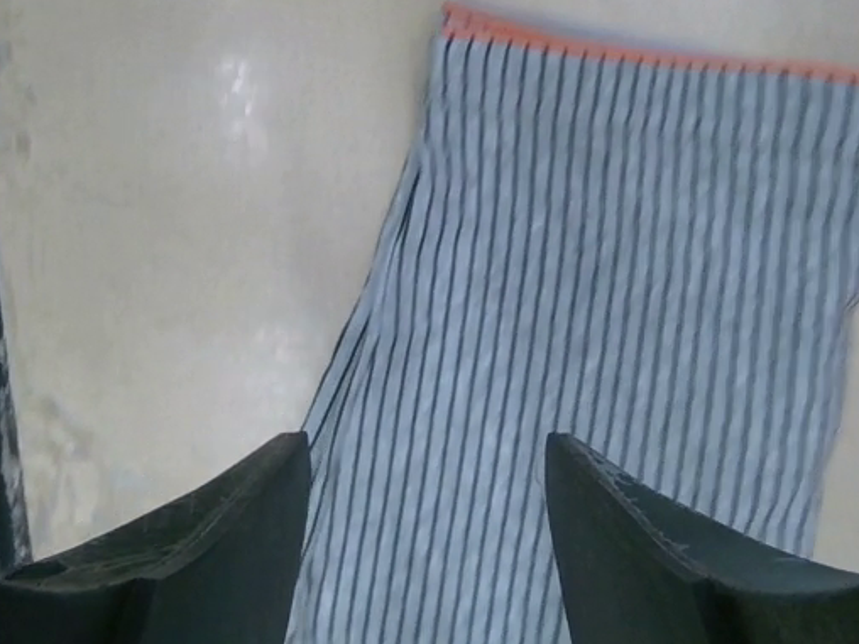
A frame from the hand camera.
1. Sideways, where's the grey striped underwear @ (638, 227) compared to the fingertips (centimeters)? Round it.
7 centimeters to the right.
2. How much further along its pointing direction must the tool tip go to reach the level of the grey striped underwear (centimeters)? Round it.
11 centimeters.
